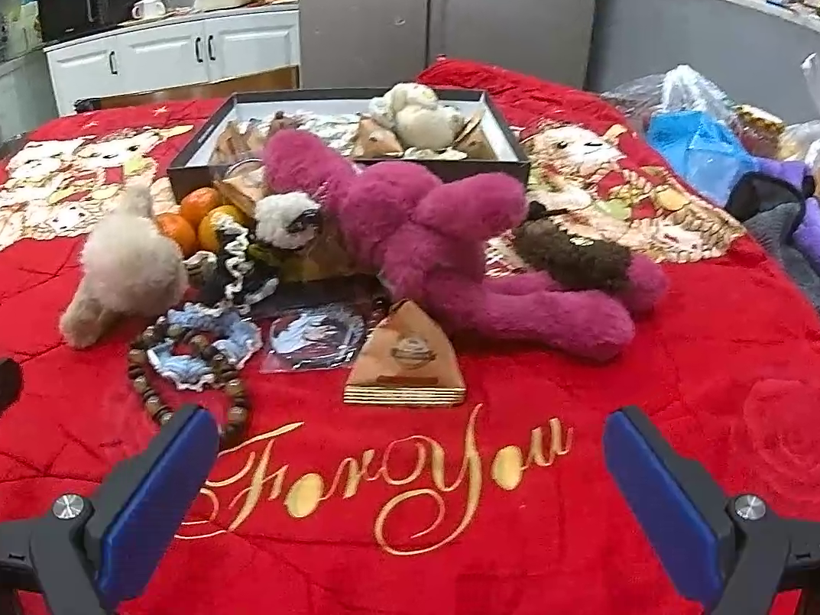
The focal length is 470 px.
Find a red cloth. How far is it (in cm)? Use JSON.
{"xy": [372, 568], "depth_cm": 15.8}
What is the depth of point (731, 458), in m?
0.188
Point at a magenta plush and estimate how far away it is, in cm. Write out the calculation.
Pixel: (419, 231)
Edge pixels: (416, 300), (492, 172)
Size in the image = sqrt((492 - 416)**2 + (300 - 172)**2) = 149 px
Physical size ~ 7.3 cm
Distance from the camera = focal length * physical size / size in the image = 470 * 7.3 / 149 = 23.0 cm
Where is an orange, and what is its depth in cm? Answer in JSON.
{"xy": [198, 203], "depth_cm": 33.1}
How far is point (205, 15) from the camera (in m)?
1.541
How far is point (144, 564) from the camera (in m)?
0.066
